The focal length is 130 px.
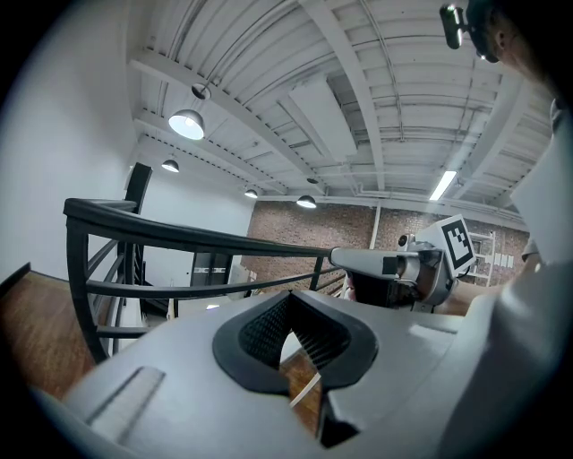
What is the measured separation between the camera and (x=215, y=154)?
11.388 feet

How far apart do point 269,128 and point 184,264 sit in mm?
5836

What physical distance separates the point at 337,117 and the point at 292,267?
4.740 metres

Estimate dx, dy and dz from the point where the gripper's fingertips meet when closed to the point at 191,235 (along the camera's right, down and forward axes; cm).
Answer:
(-32.2, -2.3, 27.5)

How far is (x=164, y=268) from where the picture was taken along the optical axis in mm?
4047

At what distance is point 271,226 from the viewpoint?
6165mm

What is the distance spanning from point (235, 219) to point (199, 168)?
9.221ft

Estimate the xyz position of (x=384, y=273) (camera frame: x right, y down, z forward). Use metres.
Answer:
(0.101, 0.050, 0.120)

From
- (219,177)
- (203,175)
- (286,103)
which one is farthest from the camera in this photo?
(219,177)

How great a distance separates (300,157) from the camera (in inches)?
131.55

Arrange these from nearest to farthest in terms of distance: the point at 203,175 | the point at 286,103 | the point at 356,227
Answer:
the point at 286,103
the point at 356,227
the point at 203,175

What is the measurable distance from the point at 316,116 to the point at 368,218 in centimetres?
326.7

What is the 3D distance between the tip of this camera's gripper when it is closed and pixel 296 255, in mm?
790

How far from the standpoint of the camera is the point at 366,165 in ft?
9.549

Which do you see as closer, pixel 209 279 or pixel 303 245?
pixel 303 245

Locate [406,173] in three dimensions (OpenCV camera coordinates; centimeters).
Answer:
(235.9, -104.2, 207.7)

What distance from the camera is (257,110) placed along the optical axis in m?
2.018

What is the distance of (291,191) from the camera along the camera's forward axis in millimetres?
5963

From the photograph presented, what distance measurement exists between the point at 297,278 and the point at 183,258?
229.09 inches

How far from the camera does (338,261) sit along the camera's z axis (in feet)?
0.454

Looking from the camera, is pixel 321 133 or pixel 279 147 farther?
pixel 279 147

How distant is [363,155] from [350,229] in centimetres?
224.8

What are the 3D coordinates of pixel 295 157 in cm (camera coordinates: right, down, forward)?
(20.1, -173.2, 320.3)

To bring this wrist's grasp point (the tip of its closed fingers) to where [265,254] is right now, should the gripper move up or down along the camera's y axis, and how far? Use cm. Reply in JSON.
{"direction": "down", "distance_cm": 8.9}

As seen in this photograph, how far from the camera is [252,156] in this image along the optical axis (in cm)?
381.2

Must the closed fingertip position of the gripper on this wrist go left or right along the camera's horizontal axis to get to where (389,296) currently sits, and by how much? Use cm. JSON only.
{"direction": "right", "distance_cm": 12.8}
